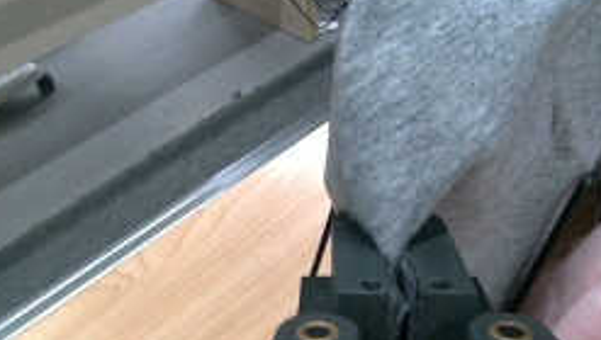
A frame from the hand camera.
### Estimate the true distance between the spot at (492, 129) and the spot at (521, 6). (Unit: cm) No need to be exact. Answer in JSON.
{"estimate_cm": 2}

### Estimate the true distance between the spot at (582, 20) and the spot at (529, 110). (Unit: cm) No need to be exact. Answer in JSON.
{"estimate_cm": 2}

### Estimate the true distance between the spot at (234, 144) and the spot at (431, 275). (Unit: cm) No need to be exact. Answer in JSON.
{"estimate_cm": 134}

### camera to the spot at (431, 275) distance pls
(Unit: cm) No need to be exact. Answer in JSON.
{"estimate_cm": 8}

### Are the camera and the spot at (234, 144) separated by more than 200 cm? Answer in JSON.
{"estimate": false}

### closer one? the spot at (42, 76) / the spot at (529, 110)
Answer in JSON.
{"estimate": "spot at (529, 110)"}

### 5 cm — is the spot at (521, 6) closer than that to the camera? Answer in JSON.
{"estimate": false}

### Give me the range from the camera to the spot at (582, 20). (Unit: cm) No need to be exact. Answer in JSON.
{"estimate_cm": 11}

